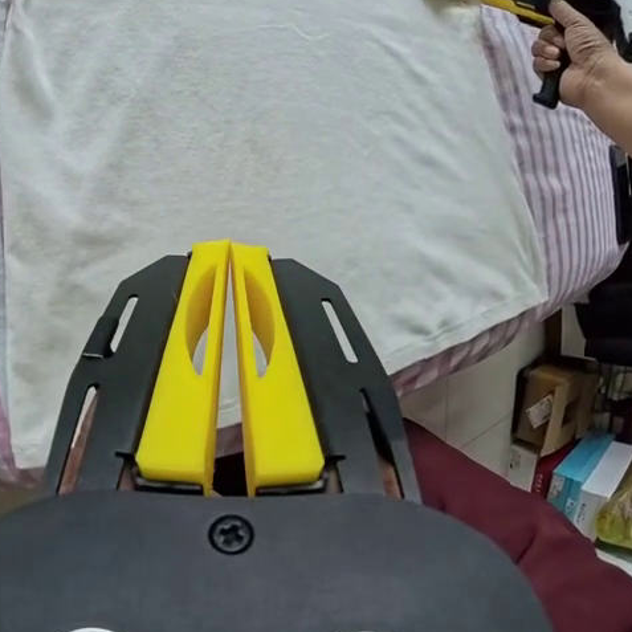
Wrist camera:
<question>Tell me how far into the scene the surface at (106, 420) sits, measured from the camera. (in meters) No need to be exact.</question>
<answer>0.07 m</answer>
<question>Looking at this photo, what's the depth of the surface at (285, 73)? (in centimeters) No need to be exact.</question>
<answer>27 cm</answer>
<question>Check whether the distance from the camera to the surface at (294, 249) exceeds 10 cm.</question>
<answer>yes</answer>
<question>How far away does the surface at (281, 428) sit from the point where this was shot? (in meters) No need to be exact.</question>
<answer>0.07 m</answer>
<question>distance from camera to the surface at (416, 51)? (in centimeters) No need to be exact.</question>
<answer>34 cm</answer>
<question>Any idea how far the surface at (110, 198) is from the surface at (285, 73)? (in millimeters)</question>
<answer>179 mm</answer>
